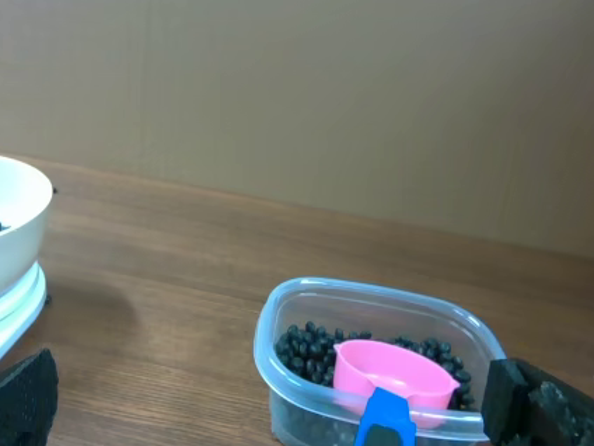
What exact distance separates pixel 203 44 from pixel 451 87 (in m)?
0.313

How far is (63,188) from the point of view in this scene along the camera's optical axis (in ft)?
1.832

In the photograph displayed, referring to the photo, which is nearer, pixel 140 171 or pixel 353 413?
pixel 353 413

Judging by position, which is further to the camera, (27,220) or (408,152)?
(408,152)

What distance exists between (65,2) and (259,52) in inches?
9.78

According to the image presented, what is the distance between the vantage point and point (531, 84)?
561 millimetres

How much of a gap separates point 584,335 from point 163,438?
0.426 meters

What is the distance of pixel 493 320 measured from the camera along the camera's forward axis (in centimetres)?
47.3

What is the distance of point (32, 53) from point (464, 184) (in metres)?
0.595

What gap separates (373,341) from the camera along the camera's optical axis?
0.325 m

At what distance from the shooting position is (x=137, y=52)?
1.845ft

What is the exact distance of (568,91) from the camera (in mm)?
562

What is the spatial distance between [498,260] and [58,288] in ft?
1.683

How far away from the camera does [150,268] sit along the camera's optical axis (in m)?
0.443

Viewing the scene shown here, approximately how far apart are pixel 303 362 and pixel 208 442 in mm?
80

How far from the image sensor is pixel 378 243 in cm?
57.7

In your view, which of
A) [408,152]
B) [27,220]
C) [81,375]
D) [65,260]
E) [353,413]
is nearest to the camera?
[353,413]

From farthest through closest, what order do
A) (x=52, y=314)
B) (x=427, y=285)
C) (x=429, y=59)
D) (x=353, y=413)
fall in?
(x=429, y=59)
(x=427, y=285)
(x=52, y=314)
(x=353, y=413)

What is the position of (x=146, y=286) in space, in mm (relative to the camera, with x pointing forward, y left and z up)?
(417, 140, -59)

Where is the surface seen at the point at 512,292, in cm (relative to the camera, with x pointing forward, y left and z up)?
(53.0, -24.5, -7.9)

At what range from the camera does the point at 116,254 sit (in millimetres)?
455

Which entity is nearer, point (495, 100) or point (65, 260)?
point (65, 260)

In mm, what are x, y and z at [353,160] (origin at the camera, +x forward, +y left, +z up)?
(612, -75, 84)
